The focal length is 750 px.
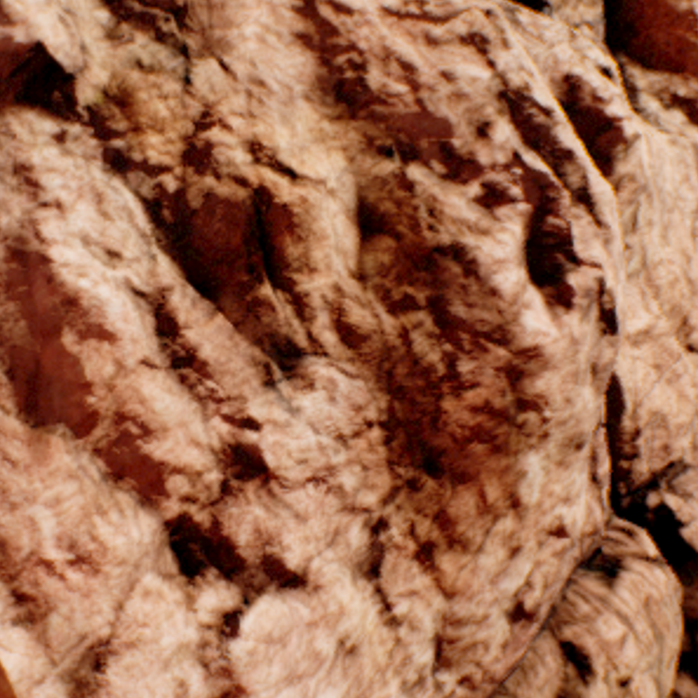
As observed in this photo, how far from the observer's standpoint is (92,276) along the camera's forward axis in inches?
194

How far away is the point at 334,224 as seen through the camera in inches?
215

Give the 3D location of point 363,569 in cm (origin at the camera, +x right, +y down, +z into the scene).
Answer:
(6, 153, 533)

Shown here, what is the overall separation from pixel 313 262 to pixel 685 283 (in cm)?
587

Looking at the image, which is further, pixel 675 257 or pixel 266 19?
pixel 675 257

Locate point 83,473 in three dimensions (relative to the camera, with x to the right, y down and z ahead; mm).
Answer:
(-1769, 827, 4765)

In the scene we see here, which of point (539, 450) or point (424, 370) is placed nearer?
point (424, 370)

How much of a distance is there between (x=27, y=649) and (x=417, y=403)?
3.02 meters

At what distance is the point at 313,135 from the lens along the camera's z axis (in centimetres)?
575

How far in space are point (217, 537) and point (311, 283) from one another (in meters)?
1.88

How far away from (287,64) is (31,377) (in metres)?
3.15

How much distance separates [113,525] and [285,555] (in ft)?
3.80

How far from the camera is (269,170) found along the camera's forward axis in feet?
17.5

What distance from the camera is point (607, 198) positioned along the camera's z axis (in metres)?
5.91

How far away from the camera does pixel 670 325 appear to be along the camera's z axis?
943 centimetres

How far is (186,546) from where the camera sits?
493 cm

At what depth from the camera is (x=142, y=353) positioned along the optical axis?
4887 mm

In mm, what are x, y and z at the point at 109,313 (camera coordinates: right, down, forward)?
(-1616, -238, 4843)

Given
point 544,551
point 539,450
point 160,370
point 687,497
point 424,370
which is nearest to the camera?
point 160,370

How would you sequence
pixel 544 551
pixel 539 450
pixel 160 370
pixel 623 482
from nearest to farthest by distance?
pixel 160 370 < pixel 539 450 < pixel 544 551 < pixel 623 482

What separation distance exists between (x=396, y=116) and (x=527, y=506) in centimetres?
305

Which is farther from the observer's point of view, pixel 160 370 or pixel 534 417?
pixel 534 417

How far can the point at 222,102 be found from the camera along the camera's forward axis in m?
5.55
